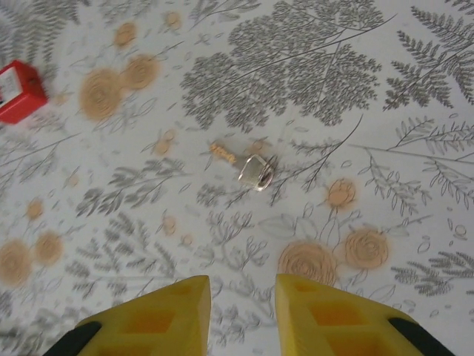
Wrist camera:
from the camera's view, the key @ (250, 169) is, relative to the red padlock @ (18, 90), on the right.
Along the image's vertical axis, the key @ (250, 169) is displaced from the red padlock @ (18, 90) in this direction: down.
